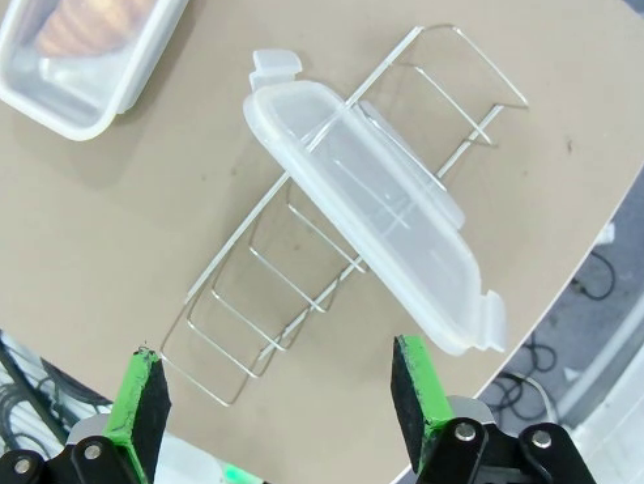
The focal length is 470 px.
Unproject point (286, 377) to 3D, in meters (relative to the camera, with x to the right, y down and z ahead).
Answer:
(-0.033, 0.128, 0.435)

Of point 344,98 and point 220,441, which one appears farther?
point 220,441

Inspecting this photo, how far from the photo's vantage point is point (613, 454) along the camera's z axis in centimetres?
133.9

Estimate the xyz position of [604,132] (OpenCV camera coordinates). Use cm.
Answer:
(24.1, -9.4, 34.9)

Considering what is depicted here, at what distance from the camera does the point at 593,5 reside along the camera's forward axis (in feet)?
1.054

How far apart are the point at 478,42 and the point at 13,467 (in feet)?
1.272

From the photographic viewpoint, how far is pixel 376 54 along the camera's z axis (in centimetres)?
35.5

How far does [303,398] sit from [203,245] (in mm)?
174

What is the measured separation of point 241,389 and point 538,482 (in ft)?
1.282

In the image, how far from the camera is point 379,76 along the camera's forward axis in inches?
14.15

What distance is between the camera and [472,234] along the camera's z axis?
0.385 metres

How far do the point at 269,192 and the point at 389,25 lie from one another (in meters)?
0.169

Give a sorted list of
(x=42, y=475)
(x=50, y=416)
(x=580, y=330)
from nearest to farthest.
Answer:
(x=42, y=475) → (x=50, y=416) → (x=580, y=330)

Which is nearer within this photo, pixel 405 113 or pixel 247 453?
pixel 405 113

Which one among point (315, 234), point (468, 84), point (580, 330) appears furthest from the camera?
point (580, 330)

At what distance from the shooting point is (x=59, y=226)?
423 mm

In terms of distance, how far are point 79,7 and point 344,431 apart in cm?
48.0

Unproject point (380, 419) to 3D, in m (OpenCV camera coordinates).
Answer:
(0.059, 0.171, 0.438)

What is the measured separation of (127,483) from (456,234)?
33.6 cm

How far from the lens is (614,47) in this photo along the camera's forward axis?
328 mm

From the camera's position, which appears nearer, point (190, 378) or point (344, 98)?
point (344, 98)

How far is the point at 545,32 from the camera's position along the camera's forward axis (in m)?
0.334

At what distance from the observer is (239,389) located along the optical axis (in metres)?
0.443
